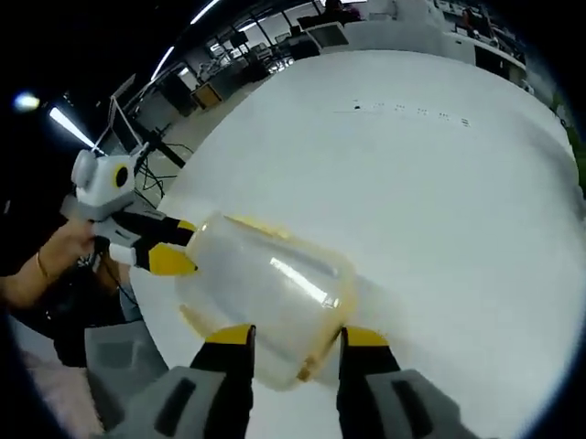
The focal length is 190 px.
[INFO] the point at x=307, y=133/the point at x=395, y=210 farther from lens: point at x=307, y=133
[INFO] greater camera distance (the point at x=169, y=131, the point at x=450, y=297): point at x=169, y=131
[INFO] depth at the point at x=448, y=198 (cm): 17.4
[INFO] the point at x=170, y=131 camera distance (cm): 396.1
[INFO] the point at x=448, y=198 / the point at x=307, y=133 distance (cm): 26.6
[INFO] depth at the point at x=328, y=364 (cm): 15.8
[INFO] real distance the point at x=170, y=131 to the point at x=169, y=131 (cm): 2.9
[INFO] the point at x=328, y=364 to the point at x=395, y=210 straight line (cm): 18.1
